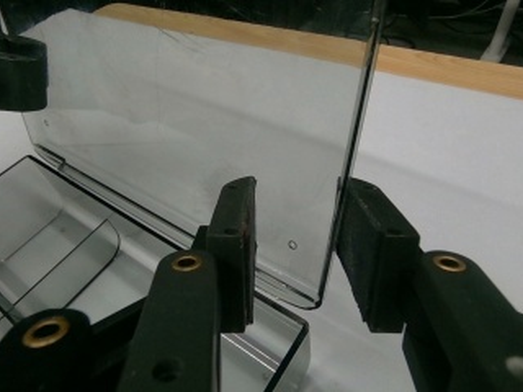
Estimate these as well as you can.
the spot at pixel (92, 297) depth estimate: 18.3 cm
the box @ (21, 238) depth estimate: 21.2 cm
the spot at pixel (41, 211) depth estimate: 21.6 cm
